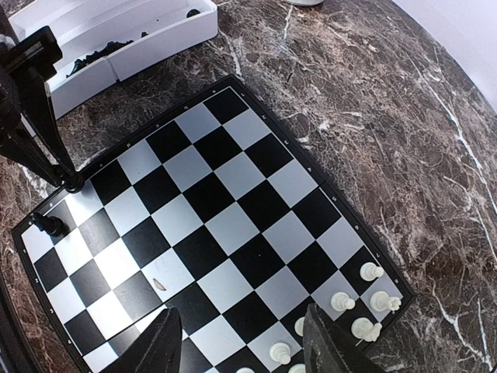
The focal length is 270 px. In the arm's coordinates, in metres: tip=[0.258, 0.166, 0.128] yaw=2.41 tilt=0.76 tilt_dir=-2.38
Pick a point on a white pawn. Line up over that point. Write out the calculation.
White pawn: pixel (382, 302)
Going straight down, the gripper lands at: (234, 297)
Gap right in the image ~ 0.120 m
Gap up in the image ~ -0.014 m
Image right, in the arm's axes = (cos(yaw), sin(yaw)) = (cos(2.41), sin(2.41)) = (-0.744, 0.668)
Image up, in the arm's axes = (-sin(yaw), cos(yaw)) = (-0.668, -0.744)
Move = gap right * image right + gap up * image up = 0.120 * (-0.744, 0.668) + (-0.014) * (-0.668, -0.744) = (-0.080, 0.091) m
New position = tip + move = (0.258, 0.166) + (-0.080, 0.091) = (0.178, 0.257) m
Length of the move = sqrt((-0.080)**2 + 0.091**2) = 0.121 m
Lined up already (within 0.02 m)? 0.121 >= 0.02, so no
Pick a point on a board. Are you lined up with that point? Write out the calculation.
Board: pixel (207, 217)
Going straight down, the gripper lands at: (234, 297)
Gap right in the image ~ -0.020 m
Gap up in the image ~ 0.063 m
Image right, in the arm's axes = (cos(yaw), sin(yaw)) = (cos(2.41), sin(2.41)) = (-0.744, 0.668)
Image up, in the arm's axes = (-sin(yaw), cos(yaw)) = (-0.668, -0.744)
Move = gap right * image right + gap up * image up = -0.020 * (-0.744, 0.668) + 0.063 * (-0.668, -0.744) = (-0.027, -0.060) m
New position = tip + move = (0.258, 0.166) + (-0.027, -0.060) = (0.231, 0.106) m
Length of the move = sqrt((-0.027)**2 + (-0.060)**2) = 0.066 m
Lined up (within 0.02 m)? 0.066 >= 0.02, so no
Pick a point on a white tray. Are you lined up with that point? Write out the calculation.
White tray: pixel (83, 25)
Going straight down, the gripper lands at: (234, 297)
Gap right in the image ~ -0.223 m
Gap up in the image ~ 0.338 m
Image right, in the arm's axes = (cos(yaw), sin(yaw)) = (cos(2.41), sin(2.41)) = (-0.744, 0.668)
Image up, in the arm's axes = (-sin(yaw), cos(yaw)) = (-0.668, -0.744)
Move = gap right * image right + gap up * image up = -0.223 * (-0.744, 0.668) + 0.338 * (-0.668, -0.744) = (-0.060, -0.400) m
New position = tip + move = (0.258, 0.166) + (-0.060, -0.400) = (0.198, -0.234) m
Length of the move = sqrt((-0.060)**2 + (-0.400)**2) = 0.404 m
Lined up (within 0.02 m)? 0.404 >= 0.02, so no
